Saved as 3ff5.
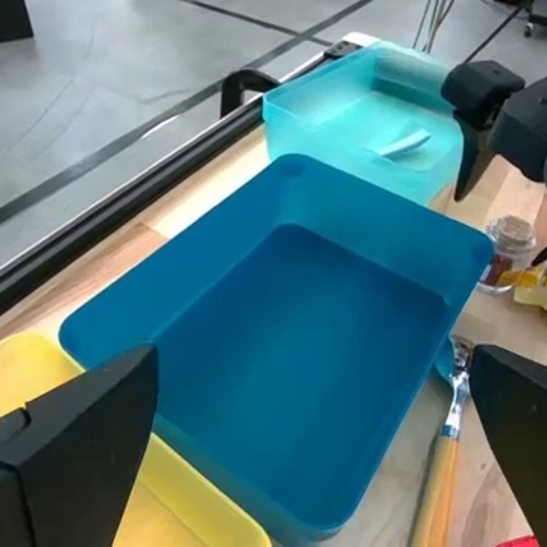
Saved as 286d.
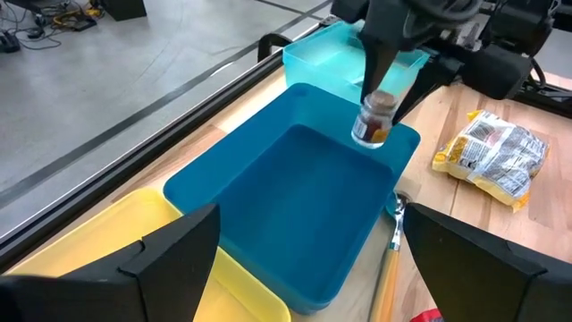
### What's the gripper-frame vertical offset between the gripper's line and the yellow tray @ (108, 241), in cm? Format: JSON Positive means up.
{"up_cm": -10.3}

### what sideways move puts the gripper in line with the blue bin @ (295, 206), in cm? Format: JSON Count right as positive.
{"right_cm": -0.3}

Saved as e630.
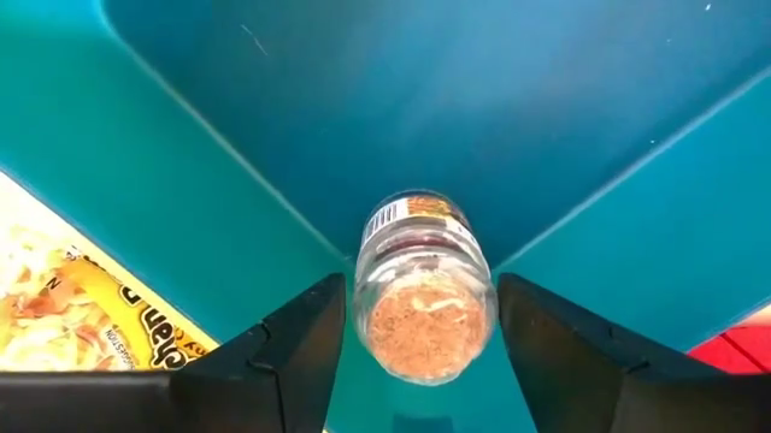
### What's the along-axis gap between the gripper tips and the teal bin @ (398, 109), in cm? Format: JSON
{"estimate_cm": 4.5}

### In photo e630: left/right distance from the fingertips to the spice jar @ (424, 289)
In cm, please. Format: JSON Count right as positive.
{"right_cm": -0.2}

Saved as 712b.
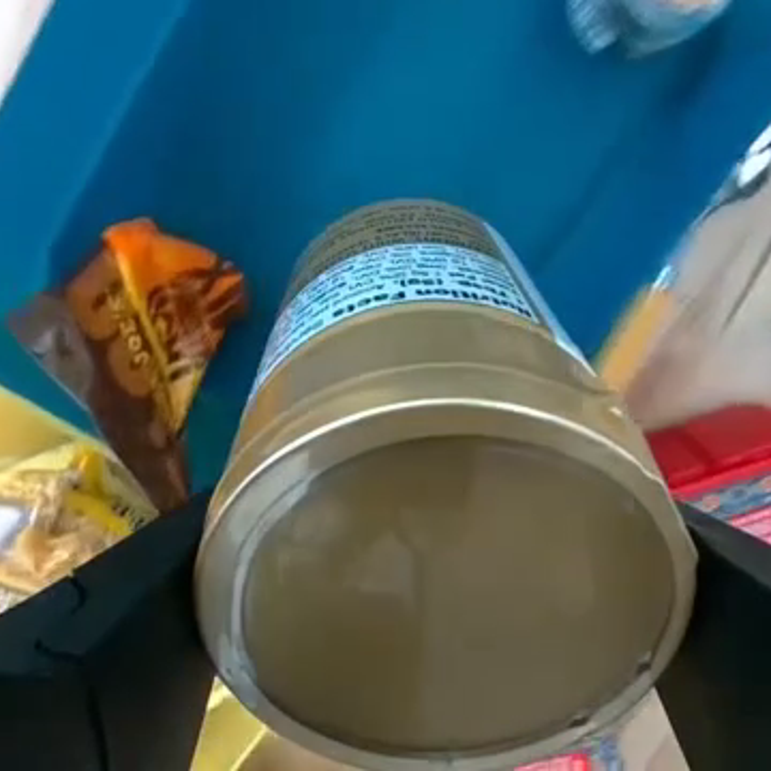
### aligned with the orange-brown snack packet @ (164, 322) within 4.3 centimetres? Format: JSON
{"estimate": false}

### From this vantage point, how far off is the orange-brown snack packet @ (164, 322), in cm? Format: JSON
{"estimate_cm": 20.9}

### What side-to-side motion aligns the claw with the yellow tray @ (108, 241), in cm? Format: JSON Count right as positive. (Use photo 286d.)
{"right_cm": -17.7}

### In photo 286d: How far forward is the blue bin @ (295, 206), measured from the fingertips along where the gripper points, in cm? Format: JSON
{"estimate_cm": 21.6}

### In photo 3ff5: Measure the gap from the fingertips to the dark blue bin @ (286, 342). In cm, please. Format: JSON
{"estimate_cm": 25.6}

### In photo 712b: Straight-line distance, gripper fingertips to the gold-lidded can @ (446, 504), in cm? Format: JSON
{"estimate_cm": 3.6}

